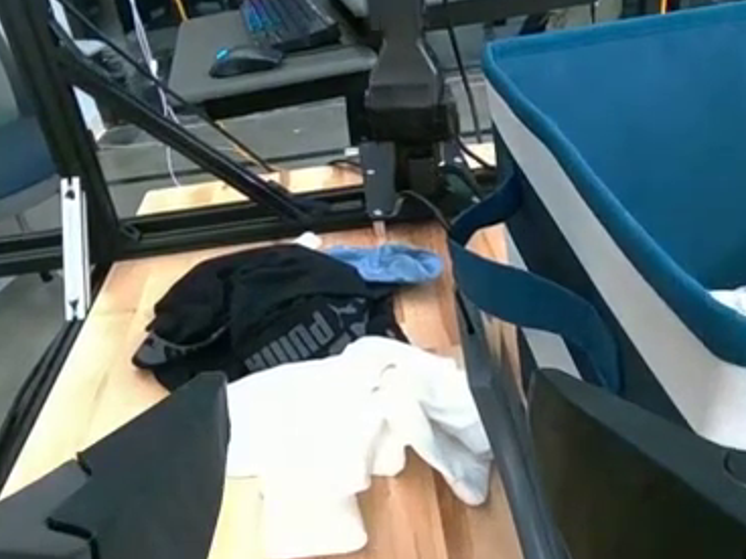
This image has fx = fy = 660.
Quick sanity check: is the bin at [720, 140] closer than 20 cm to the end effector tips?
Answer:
Nope.
